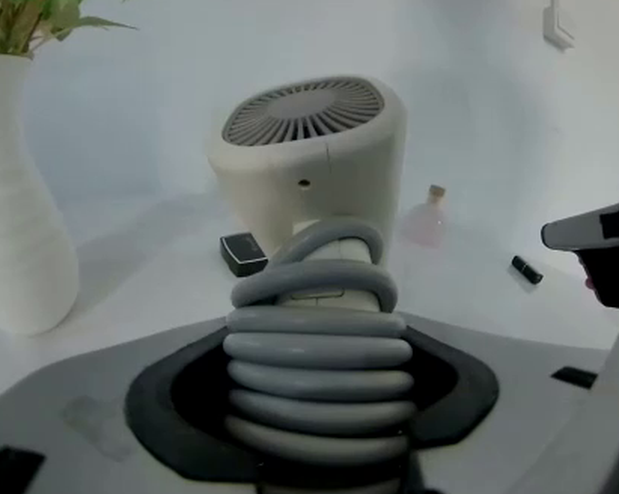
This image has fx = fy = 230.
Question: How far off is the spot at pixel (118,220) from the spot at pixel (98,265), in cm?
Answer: 11.5 cm

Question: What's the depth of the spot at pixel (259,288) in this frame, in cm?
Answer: 7.7 cm

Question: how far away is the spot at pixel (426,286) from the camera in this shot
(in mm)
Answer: 288 mm

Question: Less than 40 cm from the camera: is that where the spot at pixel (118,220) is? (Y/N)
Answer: Y

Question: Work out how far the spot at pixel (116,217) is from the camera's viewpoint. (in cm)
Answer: 28.3 cm

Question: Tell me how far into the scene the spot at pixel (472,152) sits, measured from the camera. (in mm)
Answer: 404 mm

